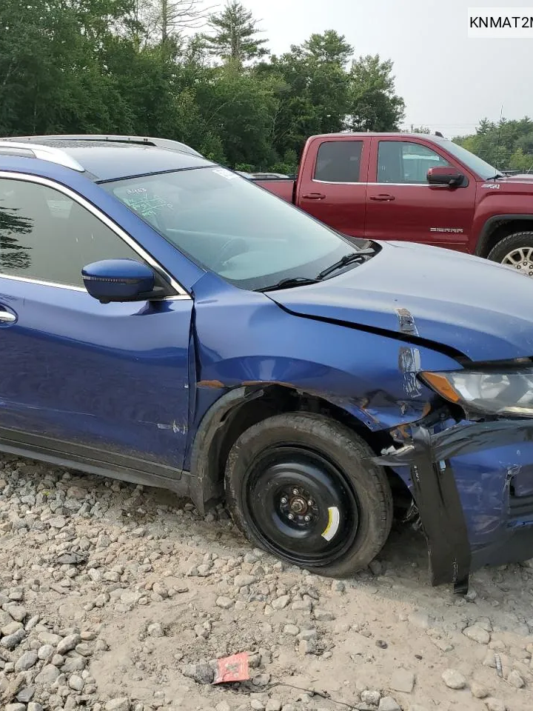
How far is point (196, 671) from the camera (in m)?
2.59
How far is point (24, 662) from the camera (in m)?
2.67
